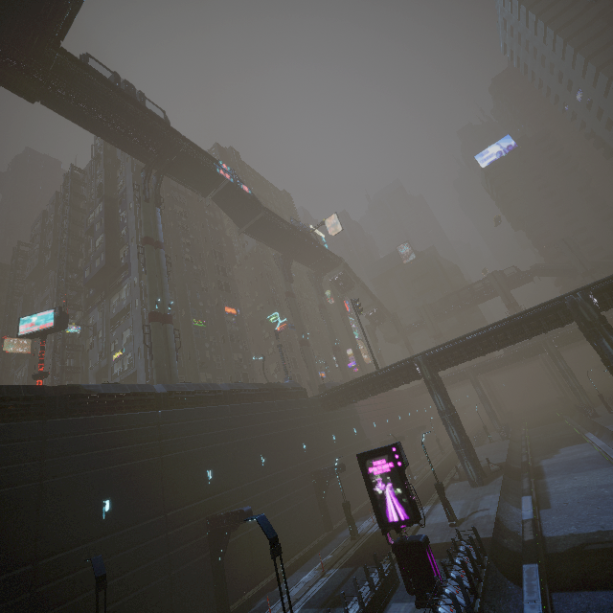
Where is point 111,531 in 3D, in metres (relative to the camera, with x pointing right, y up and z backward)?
(-10.01, -11.53, -15.73)

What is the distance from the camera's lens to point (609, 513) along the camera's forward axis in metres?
17.7

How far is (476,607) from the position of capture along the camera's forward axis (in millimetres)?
11523

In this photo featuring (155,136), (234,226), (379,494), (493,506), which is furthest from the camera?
(234,226)

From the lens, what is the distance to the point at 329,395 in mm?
35406

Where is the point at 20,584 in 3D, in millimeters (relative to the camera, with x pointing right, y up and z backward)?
(-11653, -11341, -12492)

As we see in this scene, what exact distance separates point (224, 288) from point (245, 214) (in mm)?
11805

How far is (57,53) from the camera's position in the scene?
25.7 m

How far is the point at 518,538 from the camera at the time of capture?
1769 centimetres

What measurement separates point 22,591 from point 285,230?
44356 mm

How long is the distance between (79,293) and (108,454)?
38400 millimetres

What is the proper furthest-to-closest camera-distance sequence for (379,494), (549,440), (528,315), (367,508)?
(549,440) > (367,508) > (528,315) > (379,494)

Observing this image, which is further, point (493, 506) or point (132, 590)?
point (493, 506)

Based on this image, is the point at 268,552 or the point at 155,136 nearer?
the point at 268,552

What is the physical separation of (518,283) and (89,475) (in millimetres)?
80954

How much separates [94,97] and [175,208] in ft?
60.1

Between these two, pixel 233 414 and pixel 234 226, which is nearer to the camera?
pixel 233 414

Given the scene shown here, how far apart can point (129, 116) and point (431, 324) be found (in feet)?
226

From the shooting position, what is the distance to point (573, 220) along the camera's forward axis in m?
74.9

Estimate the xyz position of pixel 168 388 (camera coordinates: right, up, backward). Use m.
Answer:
(-10.12, -5.99, -22.41)

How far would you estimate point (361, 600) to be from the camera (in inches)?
492

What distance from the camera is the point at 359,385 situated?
110 ft

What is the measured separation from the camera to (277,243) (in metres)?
51.2
